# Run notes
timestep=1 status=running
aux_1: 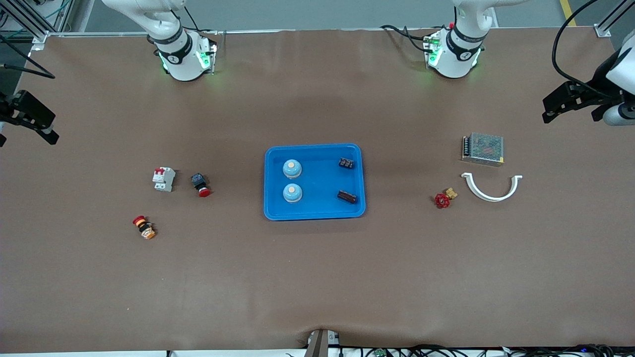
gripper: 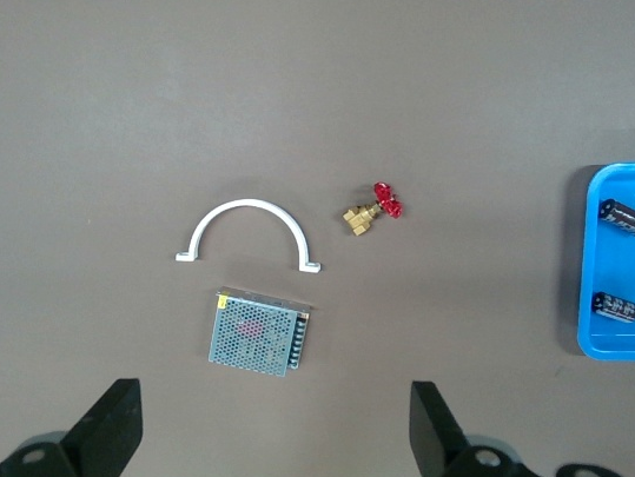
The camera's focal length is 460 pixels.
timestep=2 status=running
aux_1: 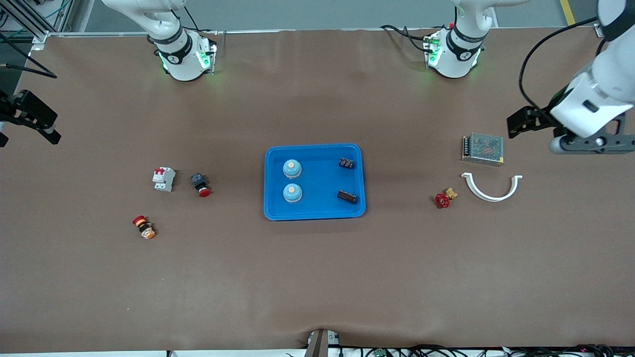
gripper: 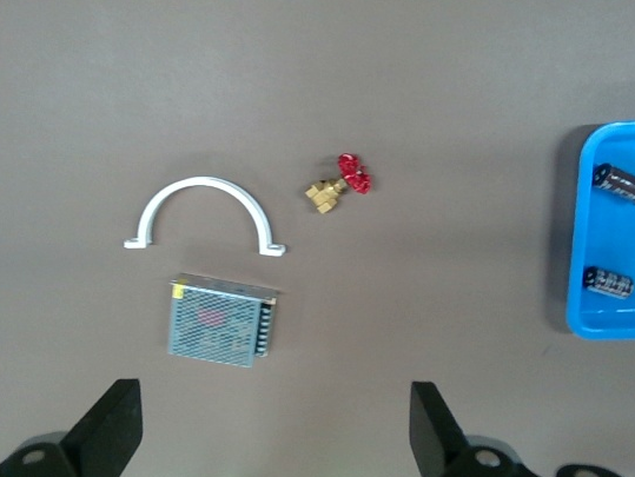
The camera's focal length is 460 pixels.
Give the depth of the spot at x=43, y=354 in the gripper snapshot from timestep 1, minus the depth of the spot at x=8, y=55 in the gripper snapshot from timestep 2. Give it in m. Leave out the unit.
0.149

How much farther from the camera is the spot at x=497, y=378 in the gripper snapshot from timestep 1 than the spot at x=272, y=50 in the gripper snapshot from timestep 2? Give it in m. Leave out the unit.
0.141

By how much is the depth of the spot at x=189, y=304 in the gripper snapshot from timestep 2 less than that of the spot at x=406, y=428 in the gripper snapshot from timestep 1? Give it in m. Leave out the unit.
0.112

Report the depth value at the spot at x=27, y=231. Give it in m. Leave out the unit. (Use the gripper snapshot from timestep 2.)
0.588

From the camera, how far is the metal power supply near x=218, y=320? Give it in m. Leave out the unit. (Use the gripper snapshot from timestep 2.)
0.579

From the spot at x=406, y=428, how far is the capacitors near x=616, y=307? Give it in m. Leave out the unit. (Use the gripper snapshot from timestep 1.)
0.330

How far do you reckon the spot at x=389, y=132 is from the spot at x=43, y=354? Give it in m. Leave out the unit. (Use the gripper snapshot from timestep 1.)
0.608

